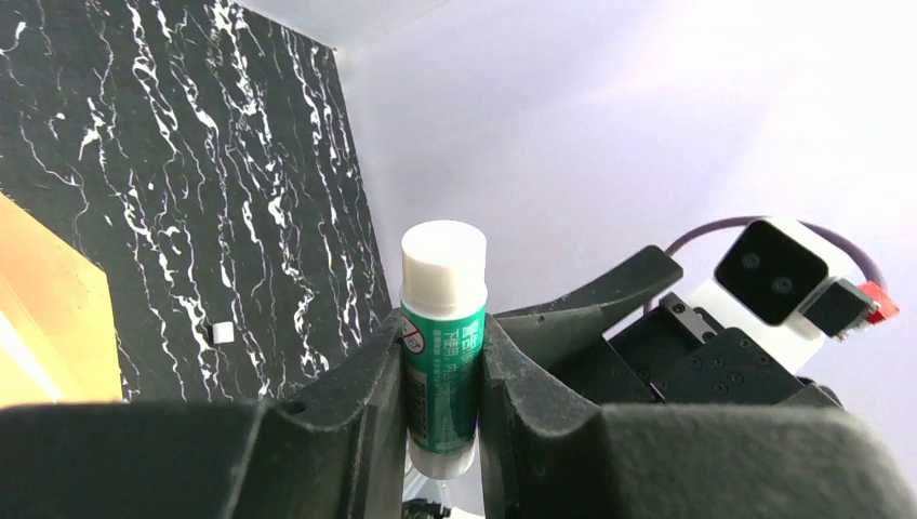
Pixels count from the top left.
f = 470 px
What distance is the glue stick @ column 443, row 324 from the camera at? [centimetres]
9.9
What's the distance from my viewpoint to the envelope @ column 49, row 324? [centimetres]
36.5
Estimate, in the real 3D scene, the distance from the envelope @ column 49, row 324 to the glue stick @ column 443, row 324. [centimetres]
41.5
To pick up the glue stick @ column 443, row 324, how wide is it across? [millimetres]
18
